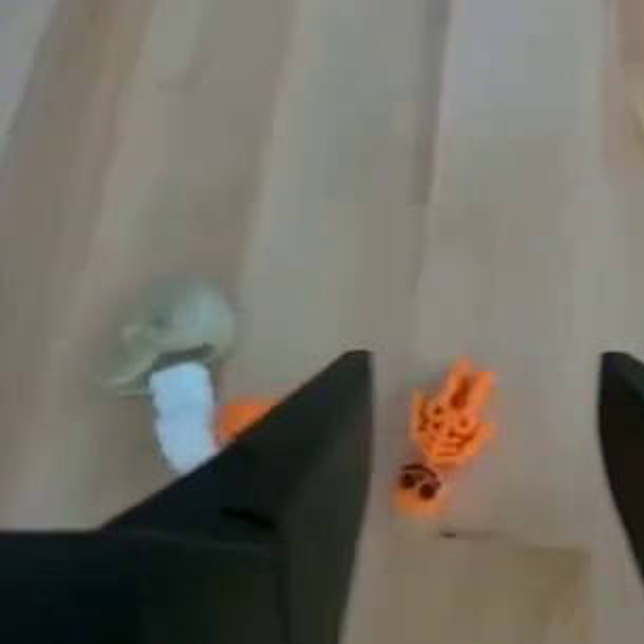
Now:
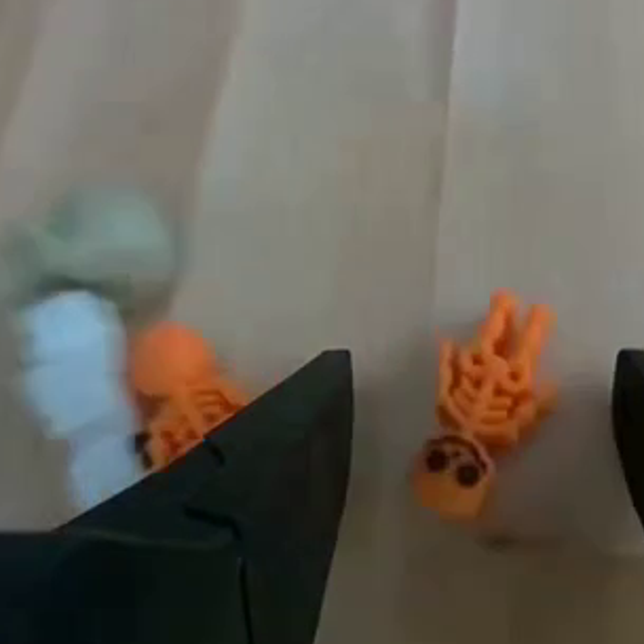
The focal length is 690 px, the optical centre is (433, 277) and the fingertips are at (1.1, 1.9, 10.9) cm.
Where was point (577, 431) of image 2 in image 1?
[511, 457]
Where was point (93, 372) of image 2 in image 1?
[197, 422]
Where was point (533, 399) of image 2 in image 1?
[476, 438]
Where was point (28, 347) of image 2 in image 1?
[150, 405]
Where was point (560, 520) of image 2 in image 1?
[497, 519]
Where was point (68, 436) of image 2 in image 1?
[181, 466]
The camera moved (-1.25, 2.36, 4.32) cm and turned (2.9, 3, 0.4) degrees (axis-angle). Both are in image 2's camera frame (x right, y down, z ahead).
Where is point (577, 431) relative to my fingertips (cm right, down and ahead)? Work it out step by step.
Same point in image 1: (511, 457)
Lens distortion: small
Without the rotation = (511, 457) rotated by (-2.9, -3, -0.4) degrees = (477, 493)
Disparity in x = 477 − 577 = -100 px
Pixels from centre = 477 − 433 = 44 px
Depth = (focal length × move right − pixels from centre × move ahead) ÷ disparity = (690 × (-1.25) − 44 × 4.32) ÷ (-100) = (-862.5 − 190.08) ÷ (-100) = -1052.58 ÷ (-100) = 10.5 cm
Right of the camera = (x − centre x) × depth ÷ focal length = (577 − 433) × 10.5 ÷ 690 = 2.2 cm
Down from the camera = (y − centre y) × depth ÷ focal length = (431 − 277) × 10.5 ÷ 690 = 2.3 cm
From the fingertips = (right, down, depth) − fingertips = (2.2, 2.3, 10.5) − (1.1, 1.9, 10.9) = (1.1, 0.4, -0.4) cm
Is that point where the fingertips would close? yes
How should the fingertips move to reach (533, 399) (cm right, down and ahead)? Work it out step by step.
Same point in image 1: (476, 438)
Lens distortion: small
Without the rotation = (476, 438) rotated by (-2.9, -3, -0.4) degrees = (441, 475)
Disparity in x = 441 − 533 = -92 px
Pixels from centre = 441 − 433 = 8 px
Depth = (focal length × move right − pixels from centre × move ahead) ÷ disparity = (690 × (-1.25) − 8 × 4.32) ÷ (-92) = (-862.5 − 34.56) ÷ (-92) = -897.06 ÷ (-92) = 9.8 cm
Right of the camera = (x − centre x) × depth ÷ focal length = (533 − 433) × 9.8 ÷ 690 = 1.4 cm
Down from the camera = (y − centre y) × depth ÷ focal length = (399 − 277) × 9.8 ÷ 690 = 1.7 cm
From the fingertips = (right, down, depth) − fingertips = (1.4, 1.7, 9.8) − (1.1, 1.9, 10.9) = (0.3, -0.2, -1.1) cm
Is that point where the fingertips would close? yes
